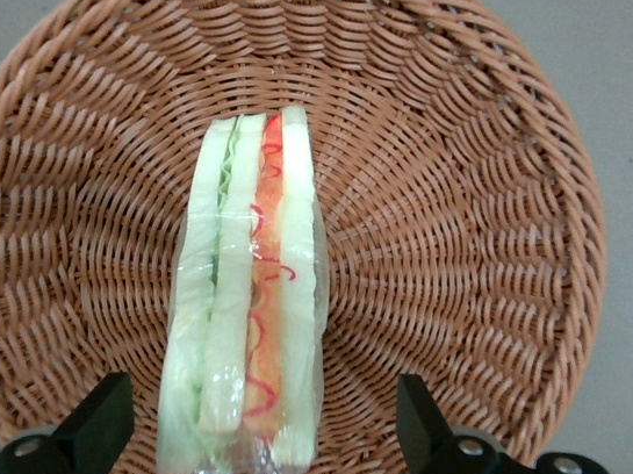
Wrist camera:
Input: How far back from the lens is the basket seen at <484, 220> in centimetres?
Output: About 23.9 centimetres from the camera.
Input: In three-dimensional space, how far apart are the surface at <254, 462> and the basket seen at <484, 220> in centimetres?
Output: Approximately 16.9 centimetres.
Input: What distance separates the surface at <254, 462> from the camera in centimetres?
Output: Approximately 12.9 centimetres.
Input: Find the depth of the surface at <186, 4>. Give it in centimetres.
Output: Its depth is about 18.8 centimetres.
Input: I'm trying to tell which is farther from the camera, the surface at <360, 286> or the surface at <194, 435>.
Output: The surface at <360, 286> lies farther out.
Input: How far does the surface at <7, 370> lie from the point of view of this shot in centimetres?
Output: Estimated at 20.8 centimetres.
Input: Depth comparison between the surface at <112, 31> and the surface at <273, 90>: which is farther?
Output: That would be the surface at <273, 90>.
